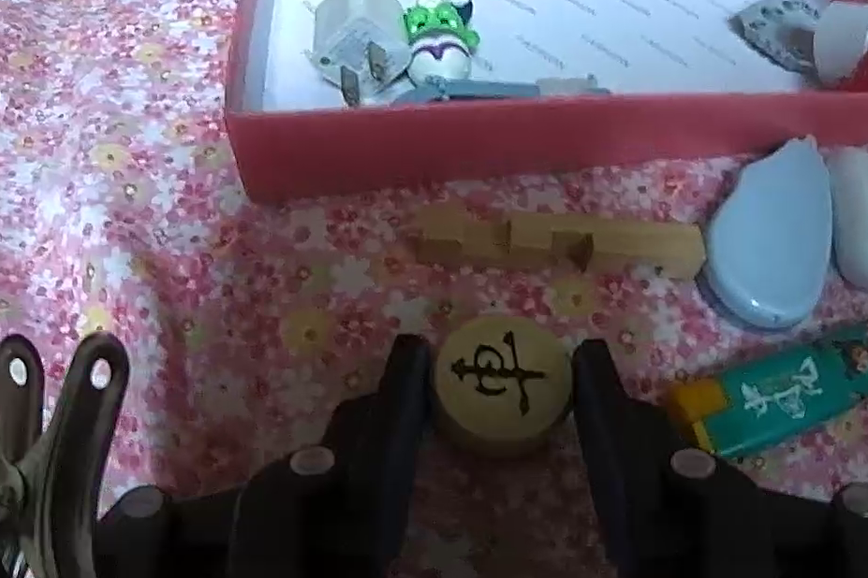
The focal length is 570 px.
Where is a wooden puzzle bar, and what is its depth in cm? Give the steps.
Pixel: (566, 237)
Edges: (418, 232), (705, 252)
Size in the image = √((705 - 418)² + (252 - 232)²) = 288 px
True size ≈ 8.2 cm
Depth = focal length · true size / size in the image = 570 · 8.2 / 288 = 16.2 cm
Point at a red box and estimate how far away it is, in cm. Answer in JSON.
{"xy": [584, 127], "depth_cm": 16.7}
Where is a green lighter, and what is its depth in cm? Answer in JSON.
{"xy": [789, 398], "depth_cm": 12.9}
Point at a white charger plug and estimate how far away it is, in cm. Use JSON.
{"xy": [356, 26], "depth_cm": 17.0}
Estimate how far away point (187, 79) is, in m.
0.188
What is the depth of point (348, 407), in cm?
9.6
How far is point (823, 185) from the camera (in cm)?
18.2
